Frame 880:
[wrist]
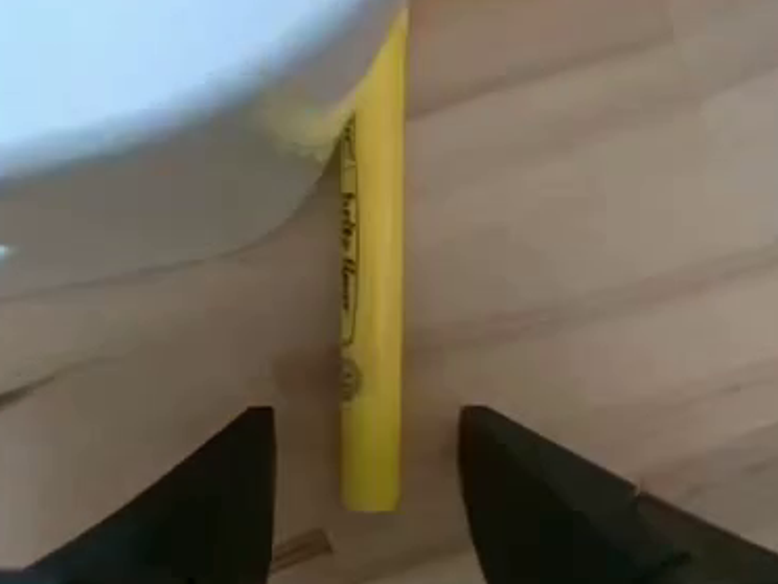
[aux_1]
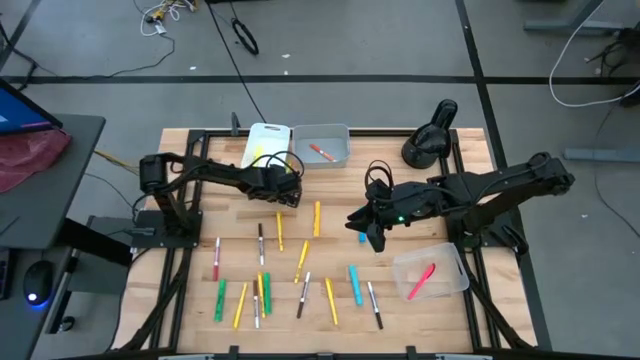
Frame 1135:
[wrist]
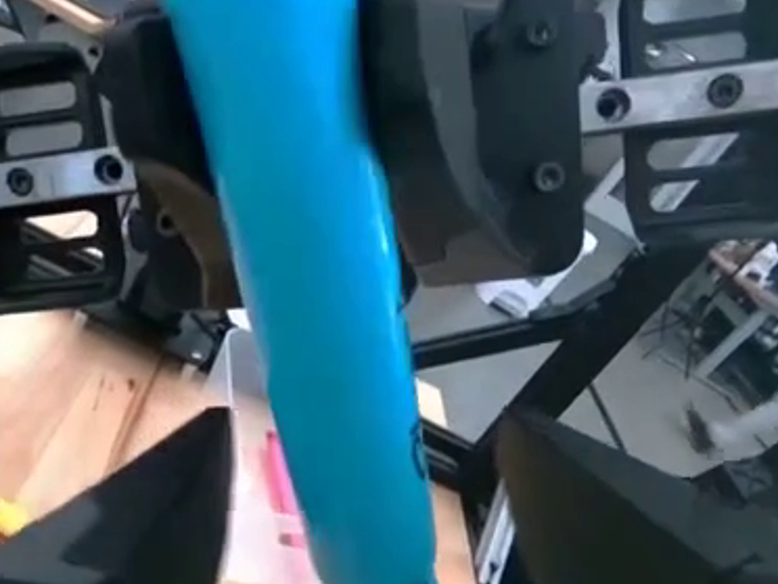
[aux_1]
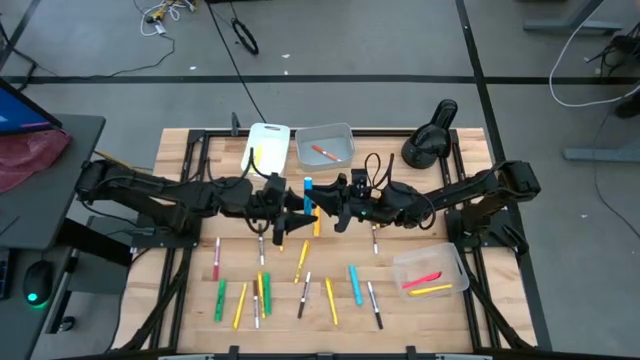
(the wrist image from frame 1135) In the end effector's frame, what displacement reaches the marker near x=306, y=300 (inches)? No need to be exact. 0 inches to the left, 1 inch up, 1 inch back
